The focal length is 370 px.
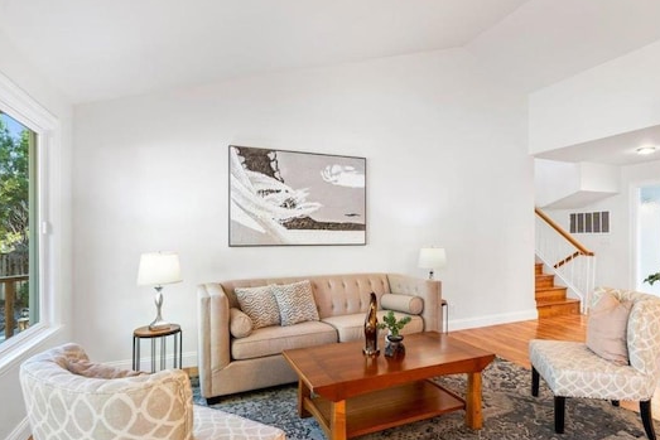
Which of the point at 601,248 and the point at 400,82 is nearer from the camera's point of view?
the point at 400,82

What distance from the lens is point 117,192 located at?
3.45 metres

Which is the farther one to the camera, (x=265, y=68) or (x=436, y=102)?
(x=436, y=102)

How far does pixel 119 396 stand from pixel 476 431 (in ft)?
7.01

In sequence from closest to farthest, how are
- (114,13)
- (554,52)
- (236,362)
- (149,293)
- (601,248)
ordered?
1. (114,13)
2. (236,362)
3. (149,293)
4. (554,52)
5. (601,248)

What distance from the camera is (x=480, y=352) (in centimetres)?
245

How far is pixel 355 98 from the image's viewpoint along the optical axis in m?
4.35

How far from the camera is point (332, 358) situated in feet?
7.96

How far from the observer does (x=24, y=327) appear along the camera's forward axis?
8.91 ft

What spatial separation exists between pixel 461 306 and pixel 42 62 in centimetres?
476

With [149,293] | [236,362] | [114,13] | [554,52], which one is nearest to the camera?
[114,13]

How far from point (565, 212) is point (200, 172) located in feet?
22.0

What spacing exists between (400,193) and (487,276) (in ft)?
5.74

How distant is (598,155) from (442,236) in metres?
2.66

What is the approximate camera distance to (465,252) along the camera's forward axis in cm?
486

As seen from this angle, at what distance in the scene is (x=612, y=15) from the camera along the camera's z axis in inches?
143

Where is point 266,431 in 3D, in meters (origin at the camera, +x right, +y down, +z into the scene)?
(-0.26, 0.90, 1.56)

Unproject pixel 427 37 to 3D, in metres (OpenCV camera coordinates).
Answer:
(1.08, -2.01, 4.12)

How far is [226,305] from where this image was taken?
2.91 meters

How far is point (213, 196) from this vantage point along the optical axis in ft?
12.3

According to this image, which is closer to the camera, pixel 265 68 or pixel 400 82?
pixel 265 68

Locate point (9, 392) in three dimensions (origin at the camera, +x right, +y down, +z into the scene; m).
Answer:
(-1.82, 0.99, 2.20)

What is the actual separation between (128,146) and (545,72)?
16.0 feet
